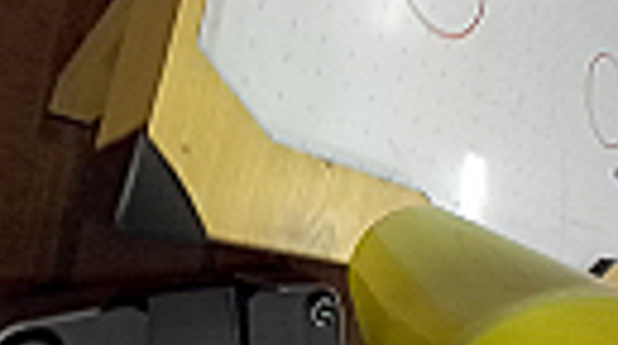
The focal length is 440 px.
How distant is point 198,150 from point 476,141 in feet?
0.898

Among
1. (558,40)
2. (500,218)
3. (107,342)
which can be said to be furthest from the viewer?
(107,342)

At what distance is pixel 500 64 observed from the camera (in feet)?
1.426

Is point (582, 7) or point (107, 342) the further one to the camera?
point (107, 342)

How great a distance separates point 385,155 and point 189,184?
0.533 ft

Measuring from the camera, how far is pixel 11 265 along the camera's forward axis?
0.822 m

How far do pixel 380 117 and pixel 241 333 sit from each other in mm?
631

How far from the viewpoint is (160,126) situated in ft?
0.713

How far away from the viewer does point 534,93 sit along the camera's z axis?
474mm

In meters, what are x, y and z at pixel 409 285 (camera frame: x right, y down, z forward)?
(0.036, 0.040, 0.156)

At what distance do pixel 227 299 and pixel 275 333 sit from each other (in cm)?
11.4

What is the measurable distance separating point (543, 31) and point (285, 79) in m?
0.364

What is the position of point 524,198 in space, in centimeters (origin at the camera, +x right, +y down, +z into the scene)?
(21.9, 2.7, 44.8)

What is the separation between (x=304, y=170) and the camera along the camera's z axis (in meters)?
0.268

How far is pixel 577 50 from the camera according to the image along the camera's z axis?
546mm

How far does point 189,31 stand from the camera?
0.229 metres

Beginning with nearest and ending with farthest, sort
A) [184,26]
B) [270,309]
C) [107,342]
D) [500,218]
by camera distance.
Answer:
[184,26]
[500,218]
[107,342]
[270,309]

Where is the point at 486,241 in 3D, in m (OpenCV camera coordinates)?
(0.069, 0.027, 0.171)

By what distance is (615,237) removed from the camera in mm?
583

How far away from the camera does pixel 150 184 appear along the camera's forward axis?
0.213m

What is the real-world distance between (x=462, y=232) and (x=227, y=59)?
0.163 meters

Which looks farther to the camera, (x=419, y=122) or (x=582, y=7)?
(x=582, y=7)

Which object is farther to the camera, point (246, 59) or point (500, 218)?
point (500, 218)
